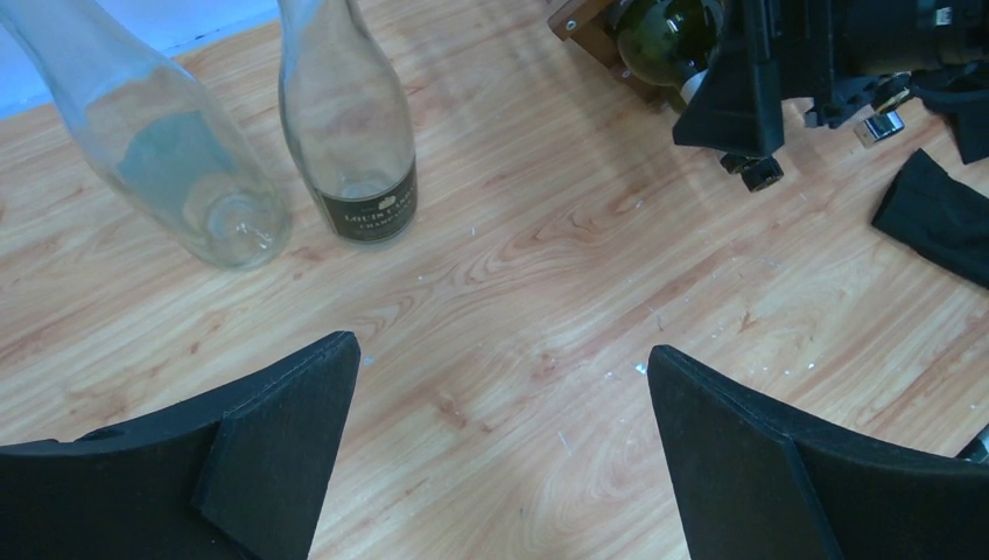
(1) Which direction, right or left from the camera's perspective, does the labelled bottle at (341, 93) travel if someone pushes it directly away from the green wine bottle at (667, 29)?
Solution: left
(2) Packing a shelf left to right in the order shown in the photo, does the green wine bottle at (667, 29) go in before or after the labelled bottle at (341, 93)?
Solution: after
